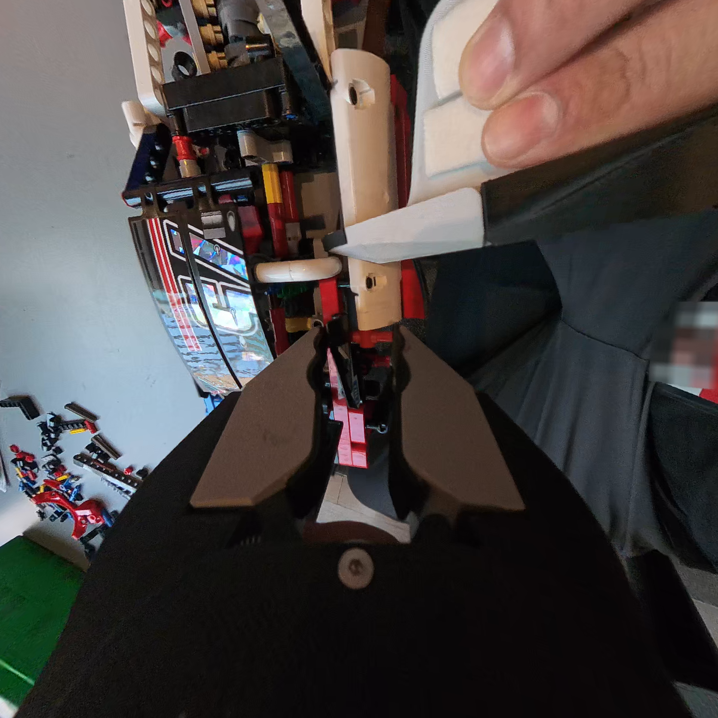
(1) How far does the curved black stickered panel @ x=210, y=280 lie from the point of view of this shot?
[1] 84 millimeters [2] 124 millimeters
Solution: [2] 124 millimeters
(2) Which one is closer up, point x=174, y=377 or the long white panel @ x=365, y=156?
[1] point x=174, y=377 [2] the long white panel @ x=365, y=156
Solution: [2] the long white panel @ x=365, y=156
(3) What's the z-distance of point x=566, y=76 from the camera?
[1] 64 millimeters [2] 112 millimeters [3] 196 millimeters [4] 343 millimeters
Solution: [1] 64 millimeters
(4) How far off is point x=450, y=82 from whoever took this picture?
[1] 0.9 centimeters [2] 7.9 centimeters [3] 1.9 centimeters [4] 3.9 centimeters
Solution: [2] 7.9 centimeters
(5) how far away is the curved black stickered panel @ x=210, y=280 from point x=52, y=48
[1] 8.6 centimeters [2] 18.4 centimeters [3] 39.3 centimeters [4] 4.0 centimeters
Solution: [2] 18.4 centimeters
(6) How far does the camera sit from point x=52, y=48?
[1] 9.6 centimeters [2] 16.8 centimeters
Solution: [2] 16.8 centimeters
